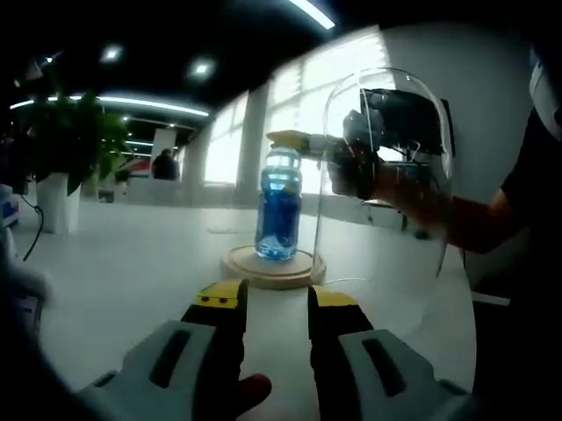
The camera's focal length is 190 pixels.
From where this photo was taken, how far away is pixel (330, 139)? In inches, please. 11.2 inches
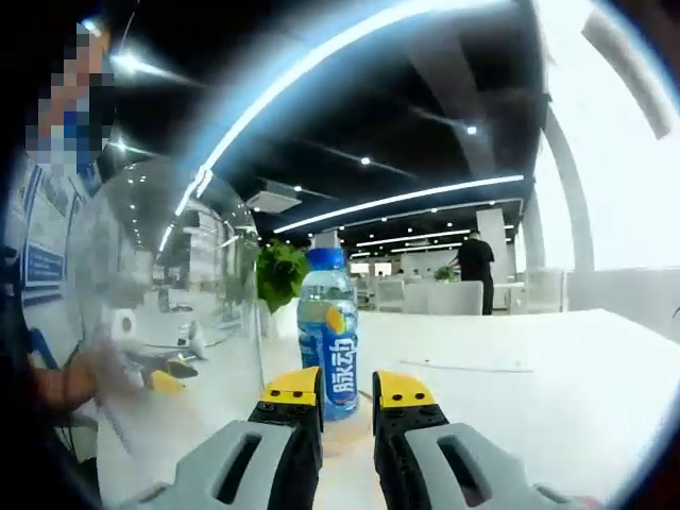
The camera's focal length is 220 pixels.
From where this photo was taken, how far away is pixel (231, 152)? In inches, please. 108.8 inches
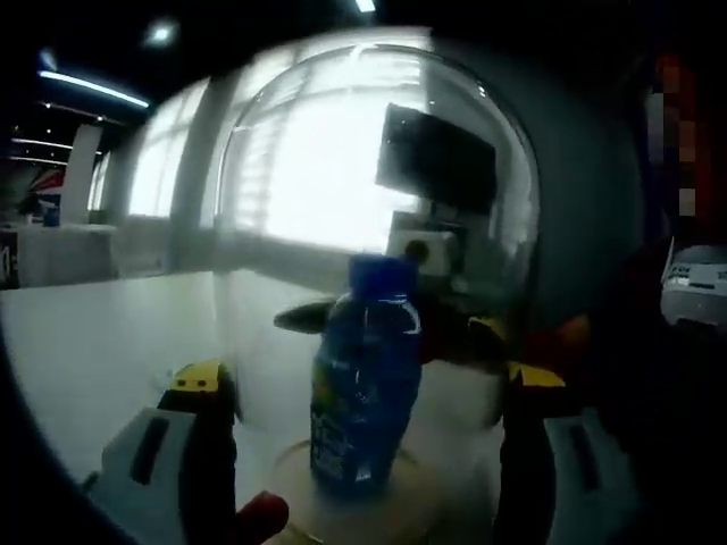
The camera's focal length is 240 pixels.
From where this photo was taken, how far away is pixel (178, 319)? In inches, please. 16.7 inches
